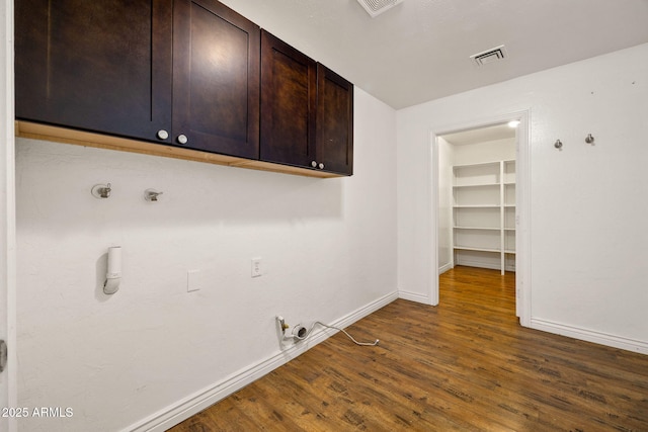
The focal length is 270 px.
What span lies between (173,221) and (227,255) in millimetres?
401

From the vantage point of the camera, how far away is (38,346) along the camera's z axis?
1.11 metres

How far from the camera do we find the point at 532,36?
80.8 inches

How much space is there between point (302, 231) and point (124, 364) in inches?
54.5

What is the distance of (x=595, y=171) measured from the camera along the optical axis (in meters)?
2.37

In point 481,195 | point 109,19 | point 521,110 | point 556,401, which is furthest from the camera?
point 481,195

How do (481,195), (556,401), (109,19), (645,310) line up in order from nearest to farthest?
(109,19) < (556,401) < (645,310) < (481,195)

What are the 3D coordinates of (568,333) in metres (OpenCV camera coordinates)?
(2.28, 1.09, 2.49)

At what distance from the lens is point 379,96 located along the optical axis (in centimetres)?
313

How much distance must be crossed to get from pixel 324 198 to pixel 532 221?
6.86 feet

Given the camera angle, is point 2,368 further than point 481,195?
No

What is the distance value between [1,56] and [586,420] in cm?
292

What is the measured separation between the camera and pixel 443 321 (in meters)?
2.83

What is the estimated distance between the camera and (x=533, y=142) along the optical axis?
8.70 ft

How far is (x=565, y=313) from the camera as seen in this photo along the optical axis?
252 centimetres

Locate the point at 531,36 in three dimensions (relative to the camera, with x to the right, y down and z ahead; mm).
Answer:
(1592, -1378, 2053)

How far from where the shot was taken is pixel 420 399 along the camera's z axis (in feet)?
5.50

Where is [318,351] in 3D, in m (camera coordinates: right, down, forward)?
(-0.05, 1.15, 2.26)

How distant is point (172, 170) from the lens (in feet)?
4.92

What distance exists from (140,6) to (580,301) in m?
3.79

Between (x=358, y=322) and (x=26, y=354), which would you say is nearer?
(x=26, y=354)

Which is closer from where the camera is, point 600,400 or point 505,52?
point 600,400

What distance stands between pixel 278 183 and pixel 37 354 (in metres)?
1.52
